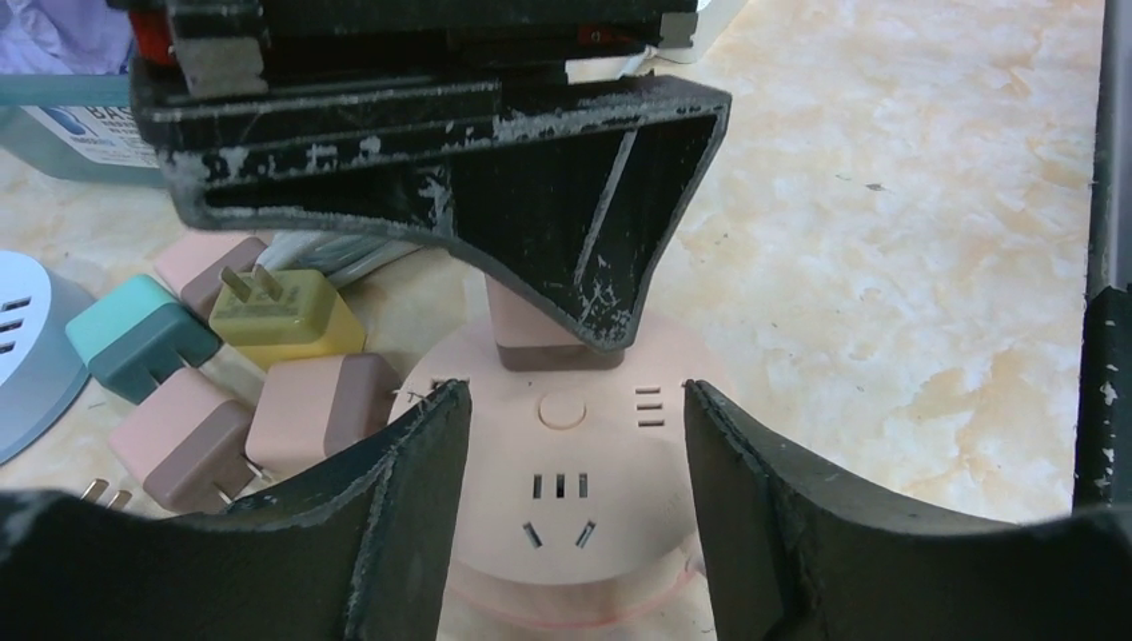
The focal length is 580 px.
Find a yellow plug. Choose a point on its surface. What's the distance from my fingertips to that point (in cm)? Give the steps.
Where the fingertips would meet: at (575, 395), depth ≈ 14.9 cm
Yellow plug: at (280, 317), depth ≈ 20.7 cm
Forward = object depth − fingertip depth = 20.7 − 14.9 = 5.8 cm
Right of the fingertips ≈ -10.6 cm
Down from the fingertips ≈ -2.1 cm
Distance = √(forward² + right² + down²) = √(5.8² + (-10.6)² + (-2.1)²) = 12.3 cm
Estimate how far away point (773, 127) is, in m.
0.30
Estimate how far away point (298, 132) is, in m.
0.08
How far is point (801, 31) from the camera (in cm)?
33.9
